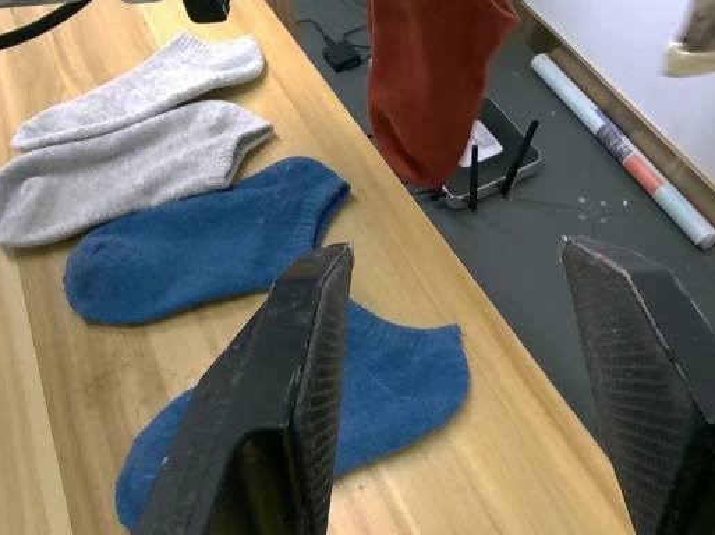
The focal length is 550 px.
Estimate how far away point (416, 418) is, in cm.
28.3
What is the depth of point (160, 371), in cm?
30.5
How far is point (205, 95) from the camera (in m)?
0.429
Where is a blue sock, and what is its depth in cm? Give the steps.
Location: (165, 259)
Edges: (69, 298), (343, 201)
Size in pixels = √((343 - 69)² + (298 - 201)²) = 291 px
True size ≈ 17.4 cm
Distance from the camera = focal length × true size / size in pixels = 550 × 17.4 / 291 = 32.9 cm
